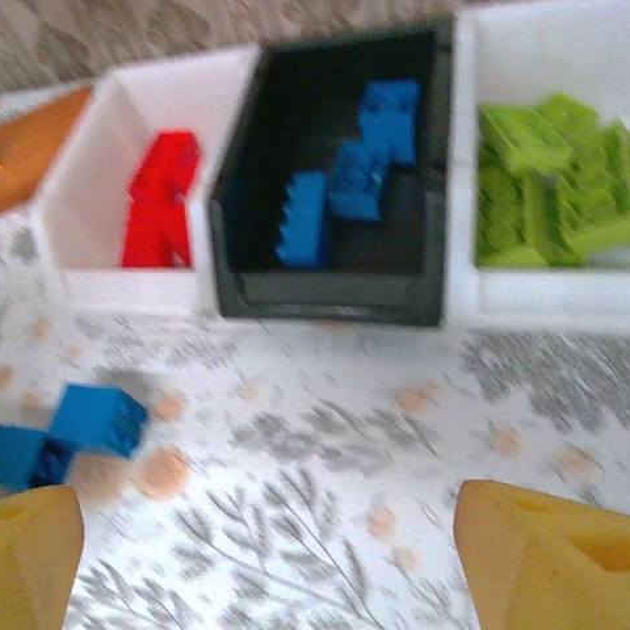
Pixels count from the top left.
1. If the robot turned its wrist camera as little as possible so that the lime green lego seen at (525, 141) ended up dead centre, would it turn right or left?
right
2. If the two objects switched spots, which would shift right in the camera's view, the blue lego seen at (387, 104) or the lime green lego seen at (525, 141)?
the blue lego
